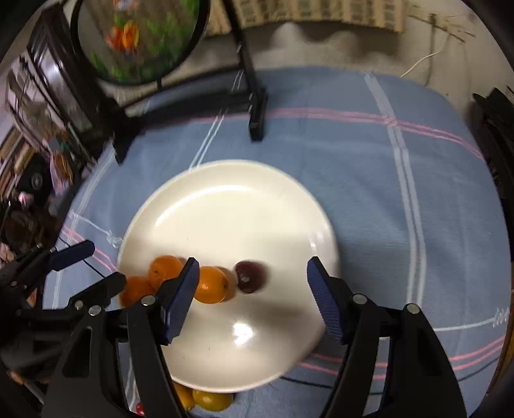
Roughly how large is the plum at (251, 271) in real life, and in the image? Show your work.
Actual size: about 3.1 cm
Edge pixels: (249, 260), (255, 292)
Size in pixels = sqrt((255 - 249)^2 + (292 - 260)^2) = 33 px
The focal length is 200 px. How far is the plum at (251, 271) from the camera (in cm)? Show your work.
Distance from the camera = focal length * actual size / size in pixels = 200 * 3.1 / 33 = 18.8 cm
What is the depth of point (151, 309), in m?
0.07
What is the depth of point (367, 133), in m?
0.23
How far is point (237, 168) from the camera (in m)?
0.23
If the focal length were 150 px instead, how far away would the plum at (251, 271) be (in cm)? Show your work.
Distance from the camera = focal length * actual size / size in pixels = 150 * 3.1 / 33 = 14.1 cm
